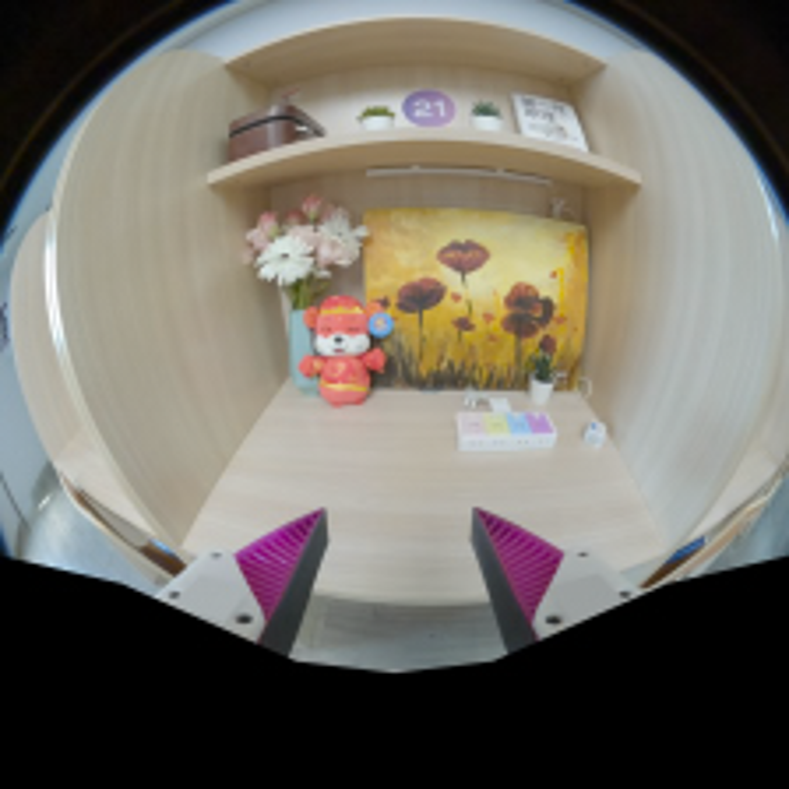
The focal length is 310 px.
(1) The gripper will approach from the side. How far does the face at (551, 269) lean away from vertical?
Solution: About 11°
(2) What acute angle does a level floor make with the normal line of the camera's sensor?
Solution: About 32°
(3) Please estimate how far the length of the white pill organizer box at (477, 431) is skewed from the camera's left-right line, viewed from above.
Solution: About 4°
